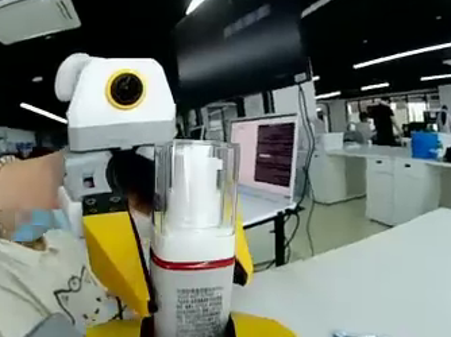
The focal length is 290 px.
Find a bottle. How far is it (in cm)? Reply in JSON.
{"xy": [192, 244], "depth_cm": 8.9}
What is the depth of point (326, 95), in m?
4.88
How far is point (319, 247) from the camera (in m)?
2.34
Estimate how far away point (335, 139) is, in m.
3.35
